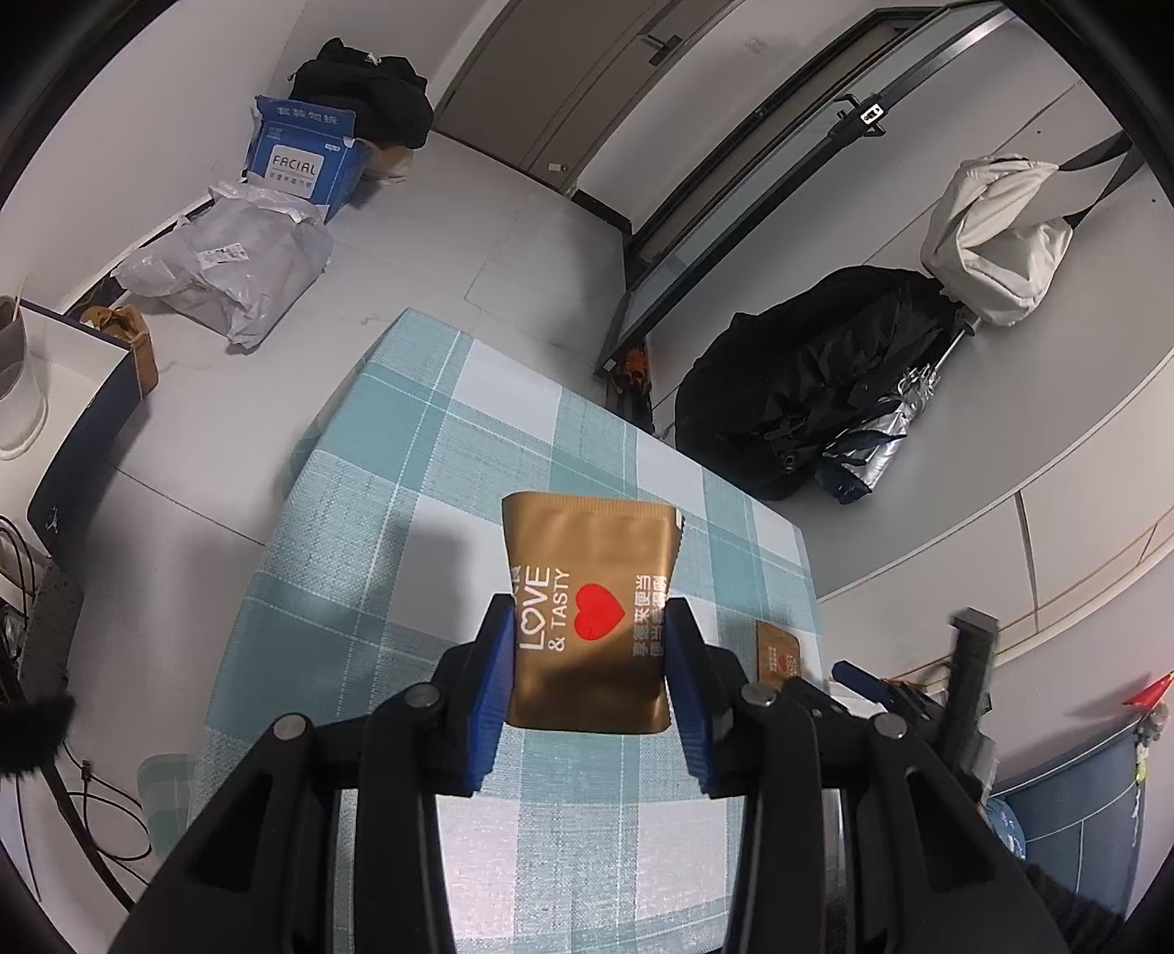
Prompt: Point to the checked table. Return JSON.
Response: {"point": [412, 470]}

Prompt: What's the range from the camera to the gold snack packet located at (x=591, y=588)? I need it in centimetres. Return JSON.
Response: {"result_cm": 11}

